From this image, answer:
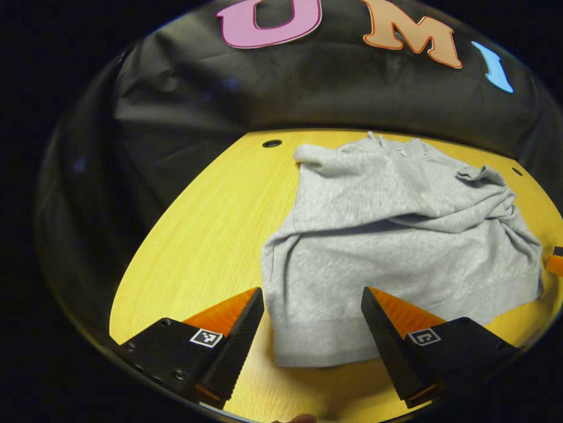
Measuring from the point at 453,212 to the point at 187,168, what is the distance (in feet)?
2.376

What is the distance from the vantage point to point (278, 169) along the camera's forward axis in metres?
0.354

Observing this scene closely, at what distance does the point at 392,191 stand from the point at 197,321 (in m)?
0.219

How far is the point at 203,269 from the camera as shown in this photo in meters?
0.212

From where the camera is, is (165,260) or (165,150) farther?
(165,150)

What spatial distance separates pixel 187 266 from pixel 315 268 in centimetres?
16.6

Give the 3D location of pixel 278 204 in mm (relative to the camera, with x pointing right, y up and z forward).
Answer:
(-4, 11, 274)

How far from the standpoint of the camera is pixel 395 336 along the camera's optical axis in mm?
61

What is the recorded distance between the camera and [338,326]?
0.428 feet

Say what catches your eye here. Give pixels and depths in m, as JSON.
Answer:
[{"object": "rumpled grey sweatshirt", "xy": [400, 247], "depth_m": 0.170}]

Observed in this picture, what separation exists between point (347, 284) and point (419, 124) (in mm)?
542

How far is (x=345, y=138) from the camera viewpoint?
0.425 m

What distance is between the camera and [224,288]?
18.8 centimetres

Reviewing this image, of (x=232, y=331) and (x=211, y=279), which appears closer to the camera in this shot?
(x=232, y=331)

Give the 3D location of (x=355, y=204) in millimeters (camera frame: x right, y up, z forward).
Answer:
(81, 9, 196)

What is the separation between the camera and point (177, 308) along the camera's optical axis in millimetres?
172

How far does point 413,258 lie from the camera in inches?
6.15
